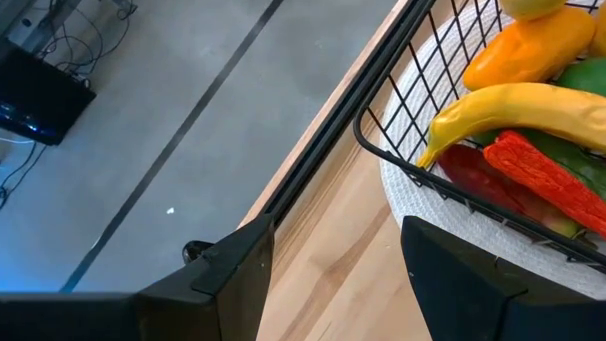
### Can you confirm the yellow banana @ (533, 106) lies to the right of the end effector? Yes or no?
Yes

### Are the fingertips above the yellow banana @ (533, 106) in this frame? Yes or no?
No

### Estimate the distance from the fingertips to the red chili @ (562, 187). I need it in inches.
7.9 in

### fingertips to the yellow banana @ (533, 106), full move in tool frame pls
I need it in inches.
Right: 5.9 in; up: 0.9 in; forward: 5.5 in

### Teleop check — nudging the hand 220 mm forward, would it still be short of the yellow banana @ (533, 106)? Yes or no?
No

